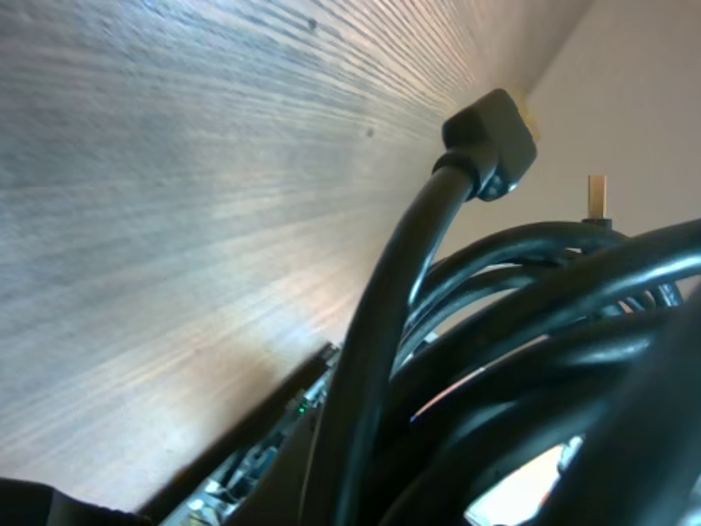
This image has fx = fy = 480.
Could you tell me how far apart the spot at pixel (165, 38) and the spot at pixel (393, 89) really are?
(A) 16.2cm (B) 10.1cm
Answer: A
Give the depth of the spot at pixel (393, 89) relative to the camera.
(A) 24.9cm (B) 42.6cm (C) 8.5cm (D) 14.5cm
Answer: A
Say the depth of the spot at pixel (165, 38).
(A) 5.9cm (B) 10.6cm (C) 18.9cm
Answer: B
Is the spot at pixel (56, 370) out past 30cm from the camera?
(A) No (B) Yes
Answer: A
